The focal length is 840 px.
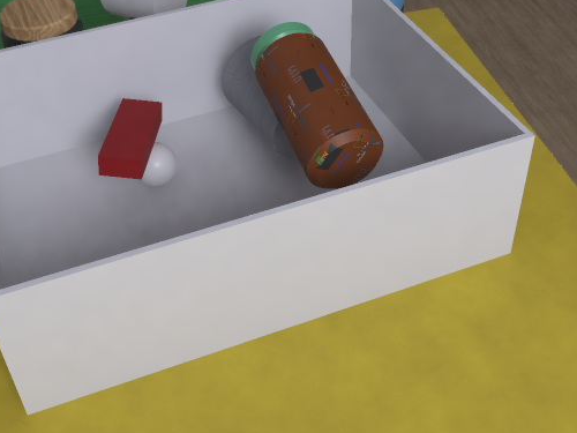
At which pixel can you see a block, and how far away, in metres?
(130,139), 0.724 metres

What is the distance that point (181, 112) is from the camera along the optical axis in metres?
0.846

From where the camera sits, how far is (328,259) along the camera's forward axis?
2.020ft

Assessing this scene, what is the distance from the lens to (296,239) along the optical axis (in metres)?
0.589

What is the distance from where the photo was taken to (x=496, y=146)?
61.2 cm

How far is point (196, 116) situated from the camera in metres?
0.855

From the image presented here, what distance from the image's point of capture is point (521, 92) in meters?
2.107

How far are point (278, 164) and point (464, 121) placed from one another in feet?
0.597

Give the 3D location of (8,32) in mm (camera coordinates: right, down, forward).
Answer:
(-263, -172, 790)

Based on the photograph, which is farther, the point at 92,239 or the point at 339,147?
the point at 92,239

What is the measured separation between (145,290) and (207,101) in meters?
0.332

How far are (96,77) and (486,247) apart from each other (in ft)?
1.266

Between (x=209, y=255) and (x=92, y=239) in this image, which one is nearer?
(x=209, y=255)

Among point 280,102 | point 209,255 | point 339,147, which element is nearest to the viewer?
point 209,255

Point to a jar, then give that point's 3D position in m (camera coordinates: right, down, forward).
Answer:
(315, 106), at (0.021, -0.084, 0.649)

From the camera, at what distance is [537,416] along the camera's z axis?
0.581m

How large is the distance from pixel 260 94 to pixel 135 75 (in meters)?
0.127

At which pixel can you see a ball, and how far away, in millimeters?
(159,165), 748 millimeters

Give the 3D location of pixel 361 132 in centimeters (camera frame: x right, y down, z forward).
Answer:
(5.5, -6.3, 63.5)

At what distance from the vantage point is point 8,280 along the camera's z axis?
69.0 cm
